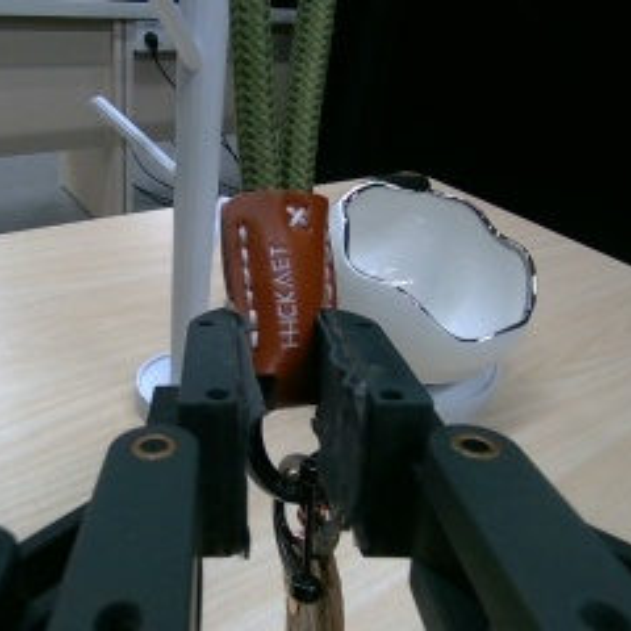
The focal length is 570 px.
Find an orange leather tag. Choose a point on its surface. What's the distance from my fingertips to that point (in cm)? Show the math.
Where the fingertips would meet: pixel (282, 353), depth ≈ 11.4 cm
Orange leather tag: pixel (277, 269), depth ≈ 10.8 cm
Forward = object depth - fingertip depth = 10.8 - 11.4 = -0.6 cm
Right of the fingertips ≈ -0.1 cm
Down from the fingertips ≈ -1.6 cm
Total distance = √(forward² + right² + down²) = √((-0.6)² + (-0.1)² + (-1.6)²) = 1.7 cm
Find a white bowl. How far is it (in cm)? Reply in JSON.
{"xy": [432, 274], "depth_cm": 39.3}
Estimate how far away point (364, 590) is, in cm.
24.6
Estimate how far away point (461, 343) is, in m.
0.291
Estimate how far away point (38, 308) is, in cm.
40.3
